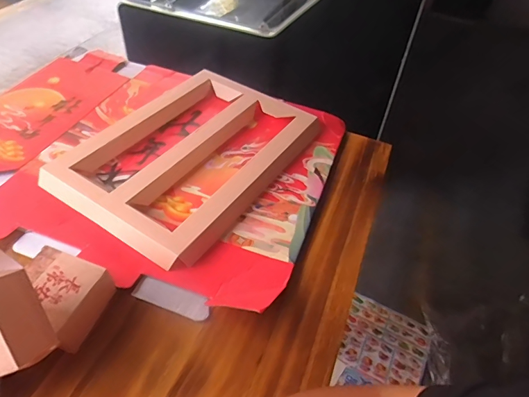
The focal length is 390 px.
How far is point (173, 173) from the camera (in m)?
0.630
